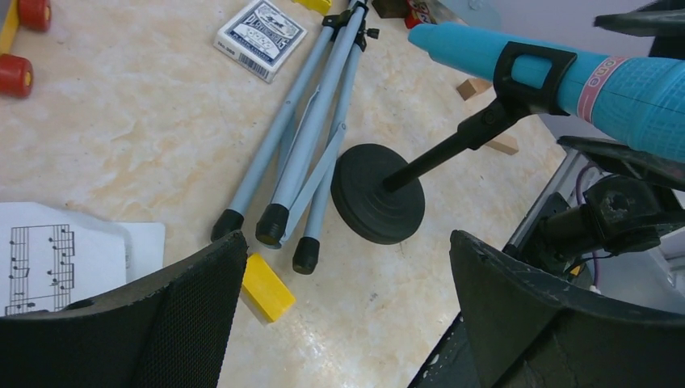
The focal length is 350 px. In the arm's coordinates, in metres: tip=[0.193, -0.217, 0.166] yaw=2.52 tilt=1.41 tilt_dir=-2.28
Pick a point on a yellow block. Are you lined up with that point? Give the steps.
Yellow block: pixel (272, 298)
Going straight down, the gripper lands at: (256, 304)
Gap right in the picture: about 0.012 m
Gap up in the picture: about 0.006 m
Picture right, in the arm's axes = (cos(yaw), sin(yaw)) = (cos(2.52), sin(2.52)) = (-0.813, 0.582)
Picture up, in the arm's axes = (-sin(yaw), cos(yaw)) = (-0.582, -0.813)
Move = gap right * picture right + gap up * picture up = 0.012 * (-0.813, 0.582) + 0.006 * (-0.582, -0.813) = (-0.013, 0.002) m
New position = tip + move = (0.193, -0.217) + (-0.013, 0.002) = (0.180, -0.215) m
Length of the move = sqrt((-0.013)^2 + 0.002^2) = 0.013 m
Lined up (within 0.02 m)? 0.013 < 0.02, so yes
